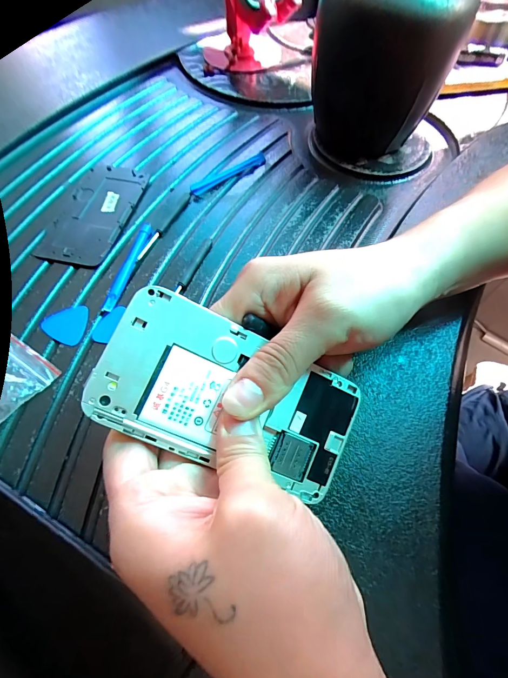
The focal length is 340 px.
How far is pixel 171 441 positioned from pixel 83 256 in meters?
0.191

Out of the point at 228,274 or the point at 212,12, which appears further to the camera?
the point at 212,12

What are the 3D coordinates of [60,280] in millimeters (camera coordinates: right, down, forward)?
(-149, -45, 258)

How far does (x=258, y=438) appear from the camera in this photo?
0.464ft

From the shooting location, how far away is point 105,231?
279 millimetres

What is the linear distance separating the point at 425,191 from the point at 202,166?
21.1 centimetres

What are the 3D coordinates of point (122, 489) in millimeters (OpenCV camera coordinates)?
(-47, 54, 121)

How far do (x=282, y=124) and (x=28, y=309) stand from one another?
31.0 centimetres

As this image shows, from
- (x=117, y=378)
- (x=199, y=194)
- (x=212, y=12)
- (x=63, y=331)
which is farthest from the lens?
(x=212, y=12)

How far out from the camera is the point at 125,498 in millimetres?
117

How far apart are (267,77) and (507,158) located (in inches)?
11.02

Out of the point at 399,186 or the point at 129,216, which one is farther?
the point at 399,186

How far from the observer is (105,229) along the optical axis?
0.280 metres

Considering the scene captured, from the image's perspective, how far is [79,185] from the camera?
0.307 metres

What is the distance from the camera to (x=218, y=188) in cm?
30.9

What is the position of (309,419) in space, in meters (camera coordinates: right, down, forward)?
(0.027, 0.038, 0.160)

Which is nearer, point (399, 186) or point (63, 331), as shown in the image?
point (63, 331)

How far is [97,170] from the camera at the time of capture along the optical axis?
317 mm

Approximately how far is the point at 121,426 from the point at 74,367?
11.0 centimetres

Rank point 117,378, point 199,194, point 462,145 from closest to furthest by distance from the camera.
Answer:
1. point 117,378
2. point 199,194
3. point 462,145

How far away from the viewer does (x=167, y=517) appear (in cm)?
11.1

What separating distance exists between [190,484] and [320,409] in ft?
0.222

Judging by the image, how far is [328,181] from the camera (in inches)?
12.33
